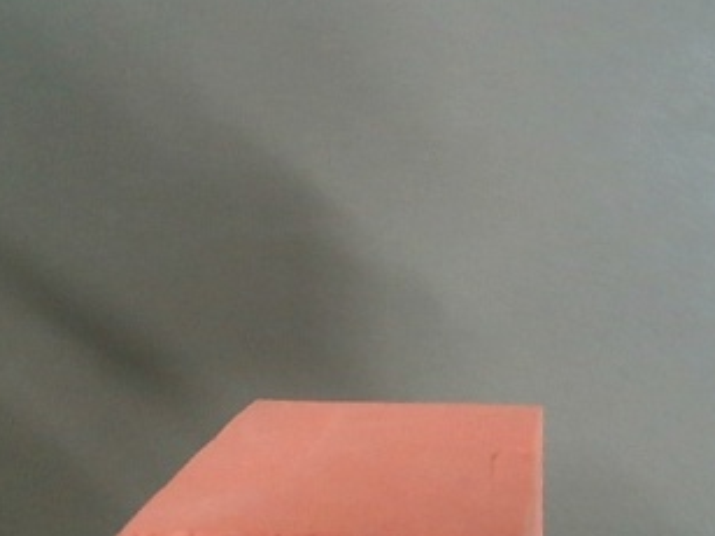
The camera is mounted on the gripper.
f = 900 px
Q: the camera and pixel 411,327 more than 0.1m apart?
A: yes
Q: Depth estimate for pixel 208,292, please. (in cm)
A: 29.0cm
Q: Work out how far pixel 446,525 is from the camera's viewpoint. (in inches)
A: 5.0in
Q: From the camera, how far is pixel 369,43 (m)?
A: 0.267m
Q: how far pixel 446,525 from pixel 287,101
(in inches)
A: 6.8in
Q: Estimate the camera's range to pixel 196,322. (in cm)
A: 29.2cm
